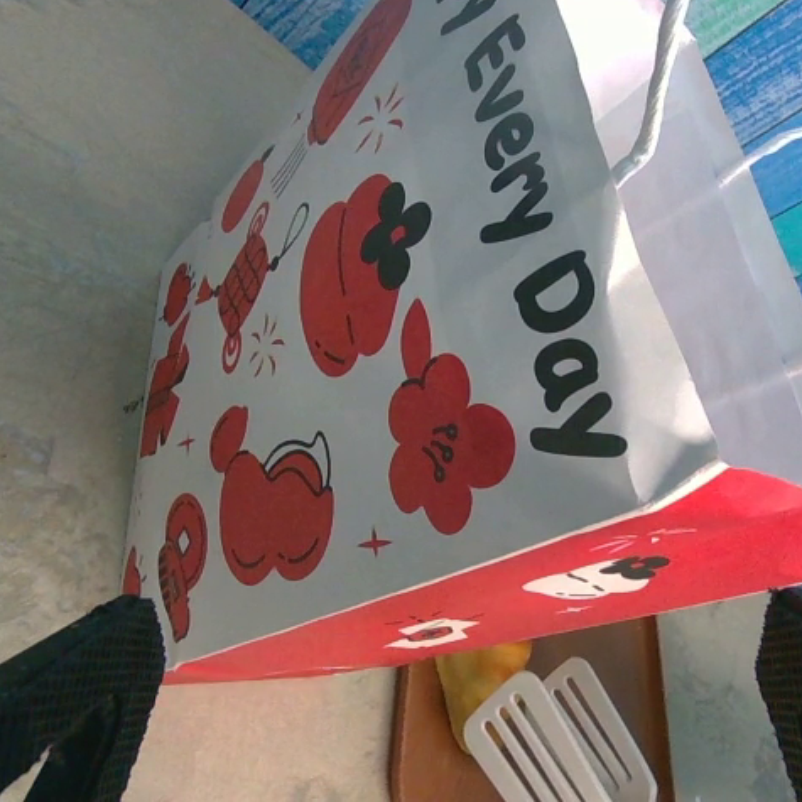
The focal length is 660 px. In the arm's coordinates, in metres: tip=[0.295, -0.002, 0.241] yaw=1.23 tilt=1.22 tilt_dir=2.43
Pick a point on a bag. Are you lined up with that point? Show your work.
Bag: at (455, 417)
Where the gripper would land if lowered straight down: (7, 748)
Gap right in the image ~ 0.018 m
Gap up in the image ~ 0.052 m
Image right, in the arm's axes = (cos(yaw), sin(yaw)) = (cos(1.23), sin(1.23)) = (0.334, 0.942)
Image up, in the arm's axes = (-sin(yaw), cos(yaw)) = (-0.942, 0.334)
Move = gap right * image right + gap up * image up = 0.018 * (0.334, 0.942) + 0.052 * (-0.942, 0.334) = (-0.043, 0.034) m
New position = tip + move = (0.295, -0.002) + (-0.043, 0.034) = (0.252, 0.032) m
Distance to move = sqrt((-0.043)**2 + 0.034**2) = 0.055 m
Lined up (within 0.02 m)? 0.055 >= 0.02, so no
